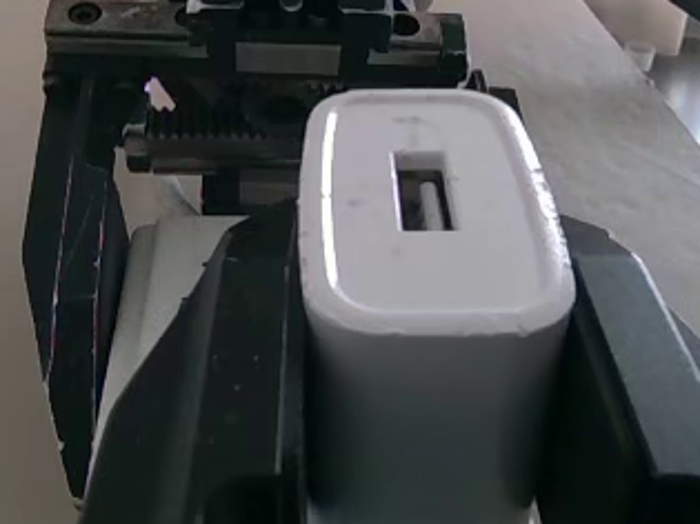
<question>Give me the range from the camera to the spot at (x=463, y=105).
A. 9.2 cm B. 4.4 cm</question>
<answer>A</answer>
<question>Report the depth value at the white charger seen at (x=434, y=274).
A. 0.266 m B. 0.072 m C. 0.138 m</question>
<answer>B</answer>
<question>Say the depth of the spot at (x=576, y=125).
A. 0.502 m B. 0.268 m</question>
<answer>B</answer>
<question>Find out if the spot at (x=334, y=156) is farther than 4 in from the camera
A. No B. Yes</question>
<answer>A</answer>
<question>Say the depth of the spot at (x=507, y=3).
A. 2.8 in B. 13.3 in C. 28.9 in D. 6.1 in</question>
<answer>B</answer>
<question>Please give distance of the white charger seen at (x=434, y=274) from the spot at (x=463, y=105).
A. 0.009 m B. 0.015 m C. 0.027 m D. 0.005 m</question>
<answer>C</answer>
